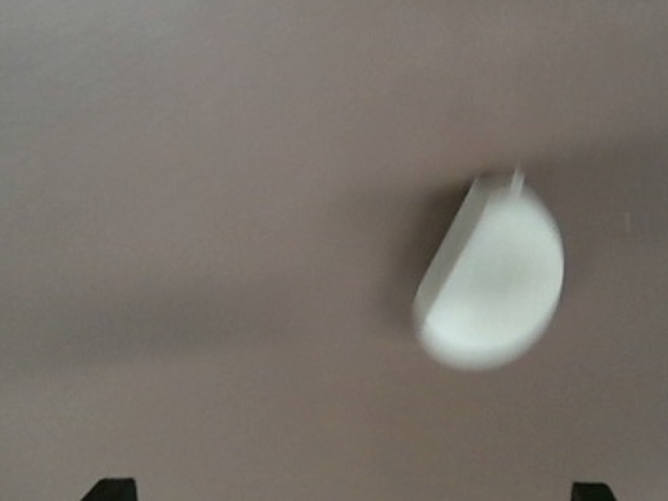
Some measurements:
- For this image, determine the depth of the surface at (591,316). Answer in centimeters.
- 28.7 cm
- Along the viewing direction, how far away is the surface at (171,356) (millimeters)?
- 307 mm
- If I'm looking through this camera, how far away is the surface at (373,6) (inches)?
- 9.8 in
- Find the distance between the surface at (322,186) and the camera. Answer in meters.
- 0.275 m
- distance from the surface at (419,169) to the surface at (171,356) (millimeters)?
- 128 mm
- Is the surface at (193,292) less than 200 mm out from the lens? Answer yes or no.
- no
